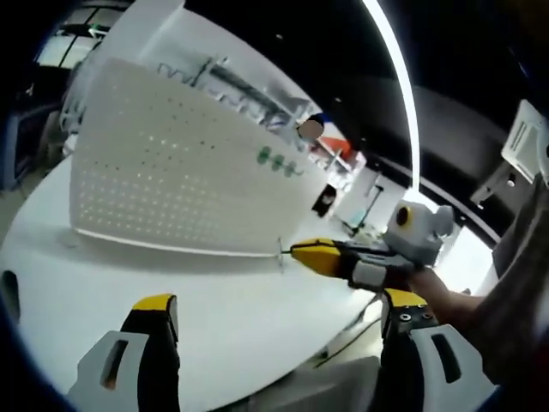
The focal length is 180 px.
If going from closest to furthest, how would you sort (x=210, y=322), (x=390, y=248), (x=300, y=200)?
(x=390, y=248) → (x=210, y=322) → (x=300, y=200)

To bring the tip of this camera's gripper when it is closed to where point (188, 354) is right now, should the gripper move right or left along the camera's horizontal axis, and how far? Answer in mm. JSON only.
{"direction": "left", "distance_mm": 146}

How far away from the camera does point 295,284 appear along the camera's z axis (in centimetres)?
58.8

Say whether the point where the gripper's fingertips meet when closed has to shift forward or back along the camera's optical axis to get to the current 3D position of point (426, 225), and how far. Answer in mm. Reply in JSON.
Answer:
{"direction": "forward", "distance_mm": 21}

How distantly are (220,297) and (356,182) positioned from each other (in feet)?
17.58

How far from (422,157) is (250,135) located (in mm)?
4112

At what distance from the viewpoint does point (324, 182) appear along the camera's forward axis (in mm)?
637

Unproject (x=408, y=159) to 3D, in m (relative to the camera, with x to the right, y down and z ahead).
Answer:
(3.157, -1.224, 3.424)

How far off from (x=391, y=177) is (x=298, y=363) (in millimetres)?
5809

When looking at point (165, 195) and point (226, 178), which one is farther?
point (226, 178)

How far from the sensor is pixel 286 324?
0.39 meters

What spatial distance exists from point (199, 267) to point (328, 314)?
422mm

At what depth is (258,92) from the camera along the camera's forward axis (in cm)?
219.2

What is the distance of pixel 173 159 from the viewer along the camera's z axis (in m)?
0.31

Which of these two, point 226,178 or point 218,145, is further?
point 226,178

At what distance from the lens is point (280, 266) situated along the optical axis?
0.65m

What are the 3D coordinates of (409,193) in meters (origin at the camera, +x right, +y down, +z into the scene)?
(3.907, -0.492, 4.342)

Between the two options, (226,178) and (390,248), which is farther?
(226,178)

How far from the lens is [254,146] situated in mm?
404

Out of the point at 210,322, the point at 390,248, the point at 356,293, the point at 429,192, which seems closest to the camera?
the point at 390,248

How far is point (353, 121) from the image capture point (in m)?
3.32

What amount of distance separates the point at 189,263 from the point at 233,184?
232mm

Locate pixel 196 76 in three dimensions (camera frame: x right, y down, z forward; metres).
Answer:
(-1.156, -1.915, 1.910)

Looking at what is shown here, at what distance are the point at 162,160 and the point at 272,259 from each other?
0.51m

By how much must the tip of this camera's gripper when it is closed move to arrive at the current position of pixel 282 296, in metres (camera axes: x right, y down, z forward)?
(0.018, 0.203, 0.371)

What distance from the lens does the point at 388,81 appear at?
5.612 ft

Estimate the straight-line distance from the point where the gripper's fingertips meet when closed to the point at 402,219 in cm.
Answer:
16.0
